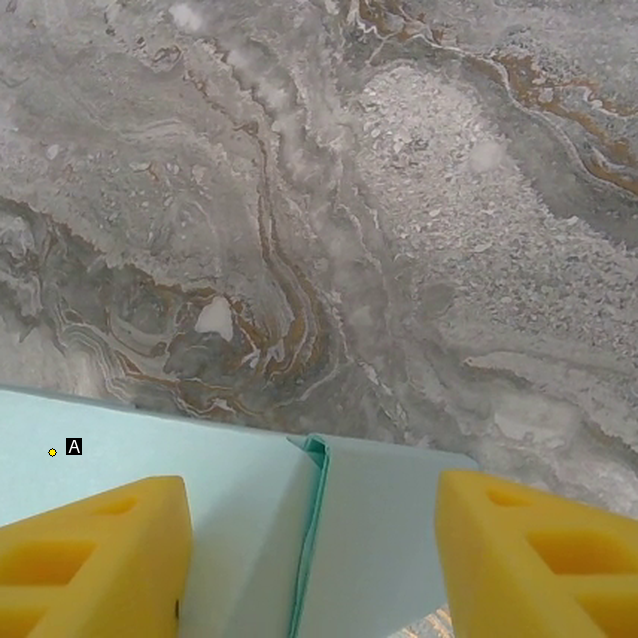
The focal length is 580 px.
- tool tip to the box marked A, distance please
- Measured from the fingertips, the box marked A is 6.2 cm away.
